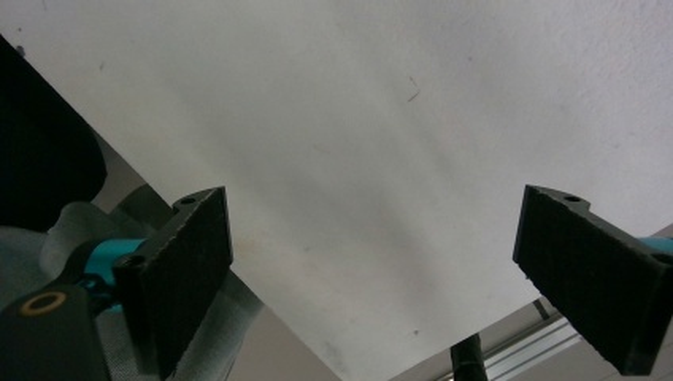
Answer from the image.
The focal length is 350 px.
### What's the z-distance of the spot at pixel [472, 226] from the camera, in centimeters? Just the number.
13.2

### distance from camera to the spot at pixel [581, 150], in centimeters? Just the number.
12.5

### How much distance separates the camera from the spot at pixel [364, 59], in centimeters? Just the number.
11.4

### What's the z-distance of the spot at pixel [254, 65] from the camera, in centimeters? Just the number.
11.4

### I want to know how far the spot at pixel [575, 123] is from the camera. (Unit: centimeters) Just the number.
12.2

